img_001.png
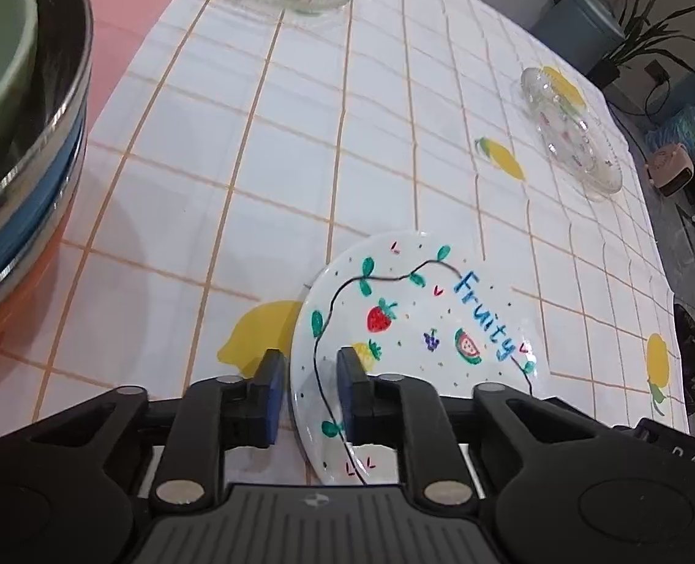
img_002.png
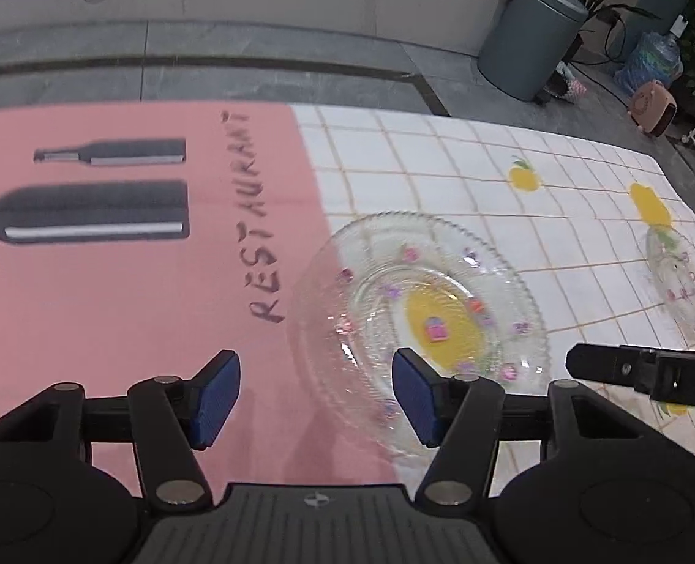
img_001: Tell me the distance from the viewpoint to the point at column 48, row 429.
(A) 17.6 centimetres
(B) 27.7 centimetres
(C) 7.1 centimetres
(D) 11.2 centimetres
C
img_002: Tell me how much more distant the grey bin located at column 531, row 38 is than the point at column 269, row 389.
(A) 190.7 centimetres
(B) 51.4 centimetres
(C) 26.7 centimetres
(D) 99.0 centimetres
D
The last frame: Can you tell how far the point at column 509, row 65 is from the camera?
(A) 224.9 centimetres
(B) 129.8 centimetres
B
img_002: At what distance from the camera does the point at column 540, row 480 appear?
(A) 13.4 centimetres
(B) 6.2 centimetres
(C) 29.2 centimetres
B
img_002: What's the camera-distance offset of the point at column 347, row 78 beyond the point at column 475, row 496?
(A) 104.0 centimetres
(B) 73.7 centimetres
A
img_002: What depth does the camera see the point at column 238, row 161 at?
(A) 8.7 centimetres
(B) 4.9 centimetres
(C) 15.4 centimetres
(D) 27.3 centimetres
D
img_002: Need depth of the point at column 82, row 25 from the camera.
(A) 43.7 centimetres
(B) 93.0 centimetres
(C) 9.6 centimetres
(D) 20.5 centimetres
B
